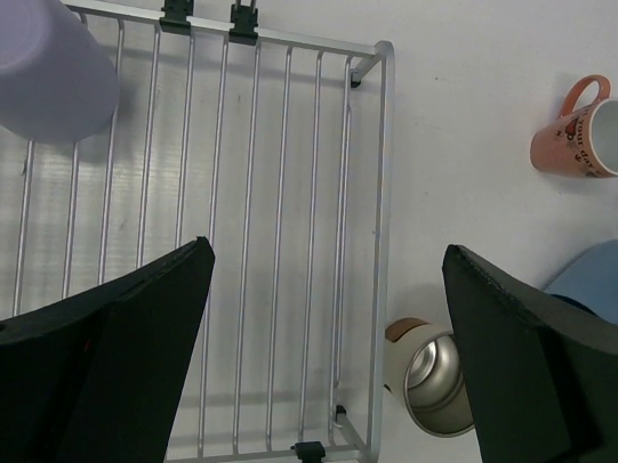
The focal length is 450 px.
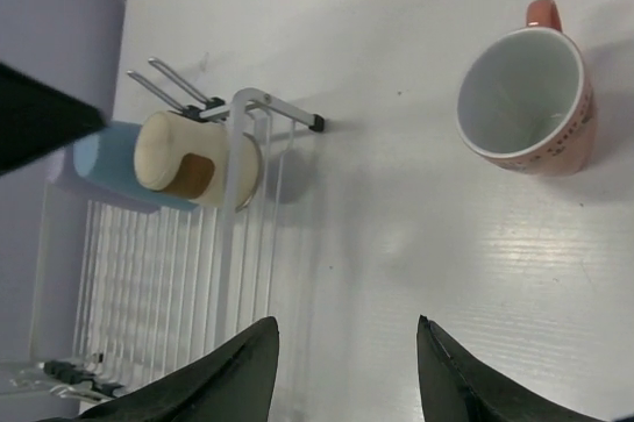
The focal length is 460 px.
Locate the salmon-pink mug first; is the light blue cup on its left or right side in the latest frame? left
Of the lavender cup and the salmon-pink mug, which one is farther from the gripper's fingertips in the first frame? the salmon-pink mug
